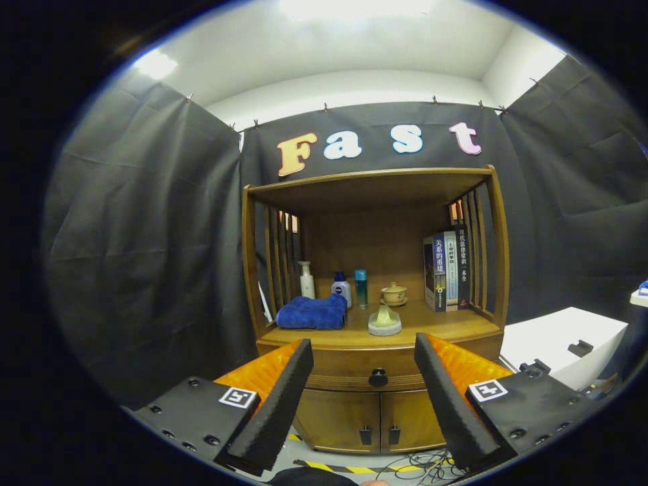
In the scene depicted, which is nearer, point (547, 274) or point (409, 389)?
point (409, 389)

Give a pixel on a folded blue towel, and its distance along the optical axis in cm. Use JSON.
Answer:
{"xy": [312, 313], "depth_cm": 51.9}

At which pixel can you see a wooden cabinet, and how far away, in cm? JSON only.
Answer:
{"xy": [375, 338], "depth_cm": 43.1}

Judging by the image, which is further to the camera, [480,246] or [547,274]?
[547,274]

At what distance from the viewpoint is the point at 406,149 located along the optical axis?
1162 millimetres

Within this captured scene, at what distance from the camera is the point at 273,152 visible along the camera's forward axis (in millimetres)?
1445

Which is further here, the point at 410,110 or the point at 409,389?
the point at 410,110

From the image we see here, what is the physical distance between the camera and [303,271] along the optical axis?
0.76 meters

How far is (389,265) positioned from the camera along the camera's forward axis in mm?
754

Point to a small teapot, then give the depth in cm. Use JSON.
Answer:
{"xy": [394, 293], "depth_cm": 66.4}

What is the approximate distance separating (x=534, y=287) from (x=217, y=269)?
6.177 ft

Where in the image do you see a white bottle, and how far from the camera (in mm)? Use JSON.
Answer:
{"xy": [307, 279], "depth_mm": 746}

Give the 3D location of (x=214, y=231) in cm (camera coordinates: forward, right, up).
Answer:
(122.6, -66.9, 8.7)

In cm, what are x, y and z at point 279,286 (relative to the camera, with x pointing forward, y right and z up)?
(63.2, -13.3, -14.4)

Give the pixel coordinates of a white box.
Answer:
(564,341)

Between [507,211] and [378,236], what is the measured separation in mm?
883

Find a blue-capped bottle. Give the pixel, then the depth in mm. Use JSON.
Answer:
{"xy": [341, 287], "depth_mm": 725}

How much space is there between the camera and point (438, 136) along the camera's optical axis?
1.11 meters

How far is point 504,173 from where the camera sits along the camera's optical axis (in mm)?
953

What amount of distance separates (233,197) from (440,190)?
1.32m

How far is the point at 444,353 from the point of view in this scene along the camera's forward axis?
101 millimetres

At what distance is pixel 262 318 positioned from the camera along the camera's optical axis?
49.6cm

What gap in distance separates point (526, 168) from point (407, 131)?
852mm
